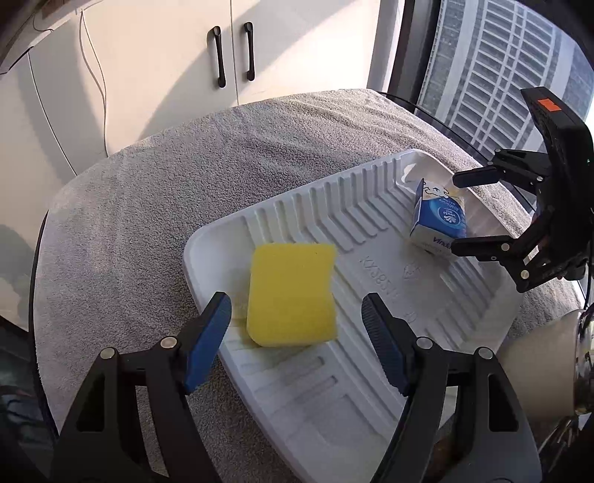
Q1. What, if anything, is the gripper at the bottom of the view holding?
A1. The gripper at the bottom of the view is not holding anything; its fingers are open.

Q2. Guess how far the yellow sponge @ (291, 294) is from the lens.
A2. 0.132 m

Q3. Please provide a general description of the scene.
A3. A white ribbed tray rests on a surface covered with a grey towel, and it contains a yellow sponge and a small blue and white box. Black gripper fingers extend from the bottom of the view, and another black gripper is at the right. White cabinets stand in the background, and a tall building is visible through a window.

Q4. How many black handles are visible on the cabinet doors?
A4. There are two black handles on the cabinet doors.

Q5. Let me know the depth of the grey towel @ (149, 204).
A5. 0.207 m

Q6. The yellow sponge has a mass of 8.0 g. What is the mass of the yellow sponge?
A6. The mass of the yellow sponge is 8.0 g.

